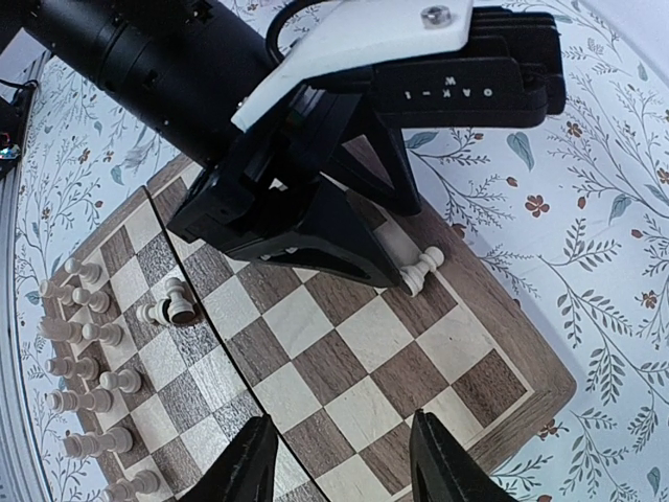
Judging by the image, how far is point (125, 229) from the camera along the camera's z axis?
9.20 inches

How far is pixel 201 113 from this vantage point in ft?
0.359

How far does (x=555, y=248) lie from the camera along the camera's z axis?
200mm

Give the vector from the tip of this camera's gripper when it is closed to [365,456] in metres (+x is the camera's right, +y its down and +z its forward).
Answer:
(0.014, 0.055, 0.068)

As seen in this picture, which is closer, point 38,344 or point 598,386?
point 598,386

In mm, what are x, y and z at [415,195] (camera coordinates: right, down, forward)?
(42, -28, 183)

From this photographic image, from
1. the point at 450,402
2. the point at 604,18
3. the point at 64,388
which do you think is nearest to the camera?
the point at 450,402

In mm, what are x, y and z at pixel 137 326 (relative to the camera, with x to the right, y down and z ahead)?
(-132, 52, 208)

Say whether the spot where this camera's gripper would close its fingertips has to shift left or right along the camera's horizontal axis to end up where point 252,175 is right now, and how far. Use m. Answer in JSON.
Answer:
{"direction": "left", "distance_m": 0.028}

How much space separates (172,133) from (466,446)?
0.194 meters

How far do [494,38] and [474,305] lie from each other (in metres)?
0.142

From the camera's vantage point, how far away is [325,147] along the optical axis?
120 millimetres

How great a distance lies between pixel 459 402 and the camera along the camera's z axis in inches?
6.41

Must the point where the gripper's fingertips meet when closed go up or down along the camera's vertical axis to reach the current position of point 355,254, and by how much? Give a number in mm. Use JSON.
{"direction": "up", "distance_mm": 50}

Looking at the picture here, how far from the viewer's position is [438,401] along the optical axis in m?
0.165

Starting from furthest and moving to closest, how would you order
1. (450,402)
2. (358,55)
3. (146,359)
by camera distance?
(146,359), (450,402), (358,55)

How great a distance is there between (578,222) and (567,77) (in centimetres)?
13.9

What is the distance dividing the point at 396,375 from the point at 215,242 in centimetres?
11.0

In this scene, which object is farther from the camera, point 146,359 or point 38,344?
point 38,344

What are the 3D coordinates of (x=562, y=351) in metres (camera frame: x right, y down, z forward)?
(0.138, 0.063, 0.180)

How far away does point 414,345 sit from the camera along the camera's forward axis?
0.176m

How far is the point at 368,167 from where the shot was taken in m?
0.210

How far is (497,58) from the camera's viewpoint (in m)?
0.065

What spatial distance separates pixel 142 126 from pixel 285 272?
0.774ft

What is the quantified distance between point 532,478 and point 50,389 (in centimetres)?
38.4

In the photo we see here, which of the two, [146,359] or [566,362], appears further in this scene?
[146,359]

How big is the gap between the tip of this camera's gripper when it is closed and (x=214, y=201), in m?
0.077
